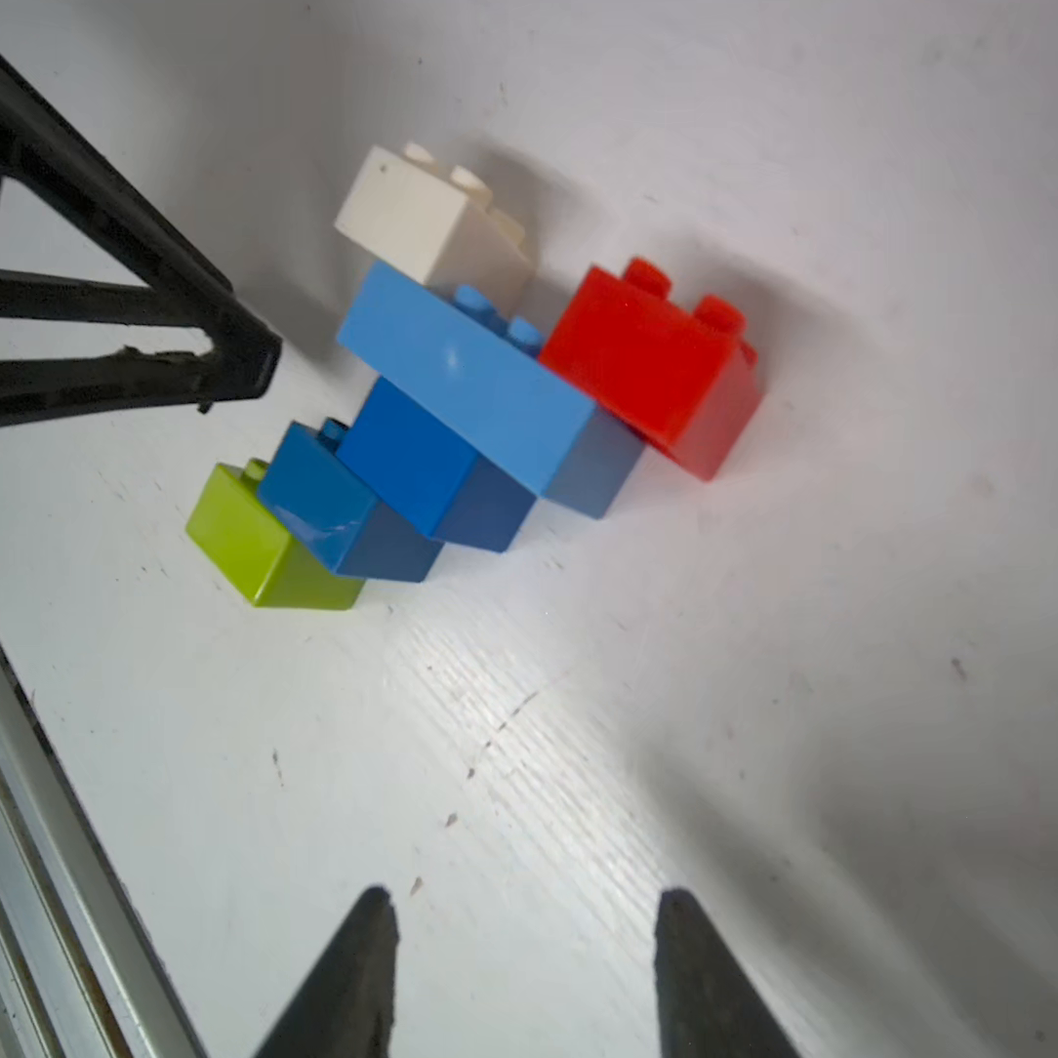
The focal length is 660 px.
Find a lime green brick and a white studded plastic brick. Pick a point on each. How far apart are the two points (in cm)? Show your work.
Lime green brick: at (251, 547), depth ≈ 15.5 cm
White studded plastic brick: at (421, 218), depth ≈ 13.5 cm
Difference across the image ≈ 7.6 cm
Depth difference = 15.5 - 13.5 = 2.0 cm
Straight-line distance = sqrt(difference across the image^2 + depth difference^2) = sqrt(7.6^2 + 2.0^2) = 7.9 cm
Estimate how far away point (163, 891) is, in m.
0.202
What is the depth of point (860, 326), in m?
0.125
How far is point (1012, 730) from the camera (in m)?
0.111
